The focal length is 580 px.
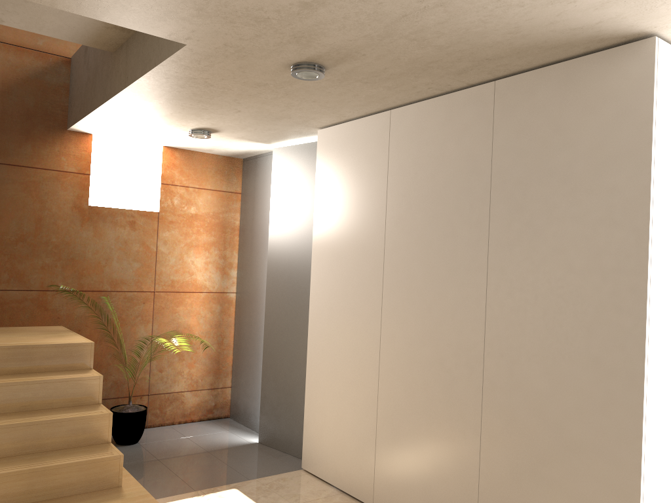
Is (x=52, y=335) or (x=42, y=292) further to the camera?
(x=42, y=292)

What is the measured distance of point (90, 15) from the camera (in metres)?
2.45

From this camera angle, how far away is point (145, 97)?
3684 mm

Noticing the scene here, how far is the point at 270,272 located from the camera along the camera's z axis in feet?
16.1

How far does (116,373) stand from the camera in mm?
4997

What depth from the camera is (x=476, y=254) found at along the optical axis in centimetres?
303

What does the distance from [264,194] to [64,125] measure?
5.69ft

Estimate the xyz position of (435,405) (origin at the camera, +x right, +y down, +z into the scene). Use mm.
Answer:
(552, 852, 3210)

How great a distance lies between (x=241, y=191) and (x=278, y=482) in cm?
282

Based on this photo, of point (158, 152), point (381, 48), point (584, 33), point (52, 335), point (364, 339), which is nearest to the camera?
point (584, 33)

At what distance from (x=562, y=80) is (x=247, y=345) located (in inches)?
146

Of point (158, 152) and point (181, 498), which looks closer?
point (181, 498)

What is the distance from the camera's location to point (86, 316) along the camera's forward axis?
191 inches

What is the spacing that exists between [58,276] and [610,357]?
4.10 metres

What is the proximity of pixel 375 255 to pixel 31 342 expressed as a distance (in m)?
2.31

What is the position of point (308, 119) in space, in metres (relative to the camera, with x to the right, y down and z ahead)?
(-0.19, -0.92, 4.04)

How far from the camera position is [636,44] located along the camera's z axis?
2419 millimetres

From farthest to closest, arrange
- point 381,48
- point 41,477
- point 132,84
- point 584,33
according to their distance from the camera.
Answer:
point 132,84 → point 41,477 → point 381,48 → point 584,33

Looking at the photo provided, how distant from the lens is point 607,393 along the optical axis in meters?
2.44

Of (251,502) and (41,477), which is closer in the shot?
(41,477)

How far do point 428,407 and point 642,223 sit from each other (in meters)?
1.52

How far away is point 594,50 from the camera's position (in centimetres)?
258

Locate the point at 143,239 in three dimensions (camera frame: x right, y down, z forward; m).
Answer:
(-1.69, -0.11, 5.12)
